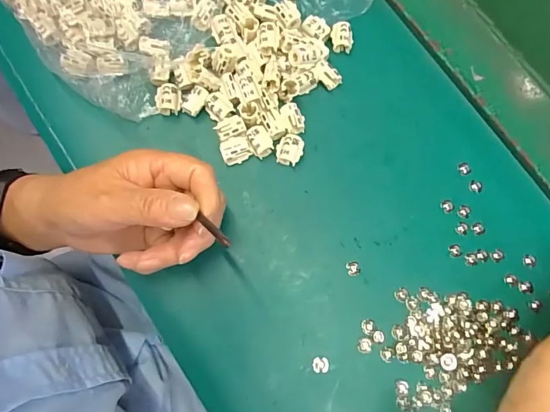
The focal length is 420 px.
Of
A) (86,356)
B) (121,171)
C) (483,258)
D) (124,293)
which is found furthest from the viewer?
(124,293)

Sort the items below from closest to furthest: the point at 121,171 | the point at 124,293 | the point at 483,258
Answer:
1. the point at 121,171
2. the point at 483,258
3. the point at 124,293

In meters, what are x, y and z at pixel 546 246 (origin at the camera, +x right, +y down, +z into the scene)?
(0.209, 0.031, 0.327)

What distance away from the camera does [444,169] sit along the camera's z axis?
0.340 m

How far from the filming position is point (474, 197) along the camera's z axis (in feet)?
1.102

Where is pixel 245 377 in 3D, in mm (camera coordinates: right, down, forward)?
(-21, 123, 302)

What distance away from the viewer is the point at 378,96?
0.352m

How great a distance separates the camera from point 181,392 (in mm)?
431

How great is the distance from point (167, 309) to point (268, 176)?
12.5 centimetres

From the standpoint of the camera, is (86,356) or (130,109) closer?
(86,356)

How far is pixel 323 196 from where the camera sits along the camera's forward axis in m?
0.331

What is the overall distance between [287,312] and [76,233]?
0.511 feet

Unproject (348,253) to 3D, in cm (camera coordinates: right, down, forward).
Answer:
(5.5, 3.6, 32.2)

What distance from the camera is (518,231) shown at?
0.331m

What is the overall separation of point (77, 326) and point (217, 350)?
0.102 meters

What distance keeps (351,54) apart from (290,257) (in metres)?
0.179

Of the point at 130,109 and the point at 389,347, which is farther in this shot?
the point at 130,109

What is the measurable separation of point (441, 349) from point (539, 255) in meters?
0.108

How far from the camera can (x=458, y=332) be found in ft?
1.012

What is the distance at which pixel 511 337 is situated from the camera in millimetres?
311

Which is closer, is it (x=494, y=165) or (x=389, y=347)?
(x=389, y=347)

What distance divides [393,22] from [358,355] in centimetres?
27.2

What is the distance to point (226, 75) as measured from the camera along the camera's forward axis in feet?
1.104
